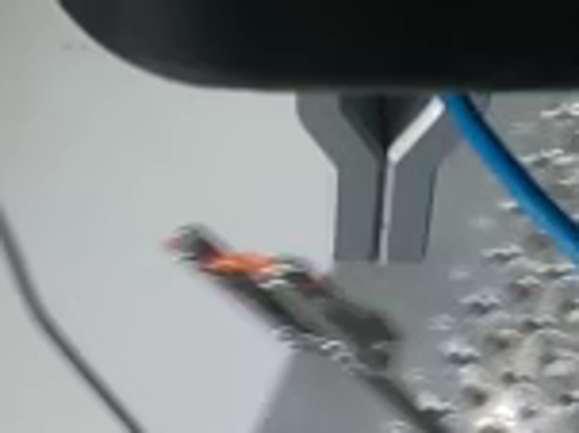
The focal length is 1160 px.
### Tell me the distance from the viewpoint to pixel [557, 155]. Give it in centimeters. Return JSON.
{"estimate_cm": 41.5}

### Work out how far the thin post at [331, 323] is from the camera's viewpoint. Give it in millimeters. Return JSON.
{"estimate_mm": 270}

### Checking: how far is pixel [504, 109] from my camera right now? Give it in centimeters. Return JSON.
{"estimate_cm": 43.4}

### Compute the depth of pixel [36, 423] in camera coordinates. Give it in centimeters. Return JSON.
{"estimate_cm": 132.3}

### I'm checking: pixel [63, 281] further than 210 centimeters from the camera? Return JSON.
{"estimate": false}

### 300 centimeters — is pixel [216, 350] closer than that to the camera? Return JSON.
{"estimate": true}

